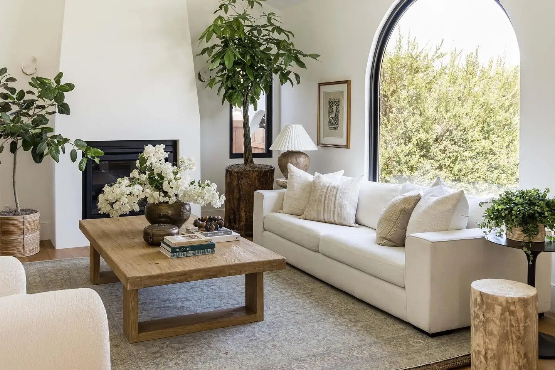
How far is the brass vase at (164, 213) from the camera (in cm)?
358.6
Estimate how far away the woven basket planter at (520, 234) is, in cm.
280.5
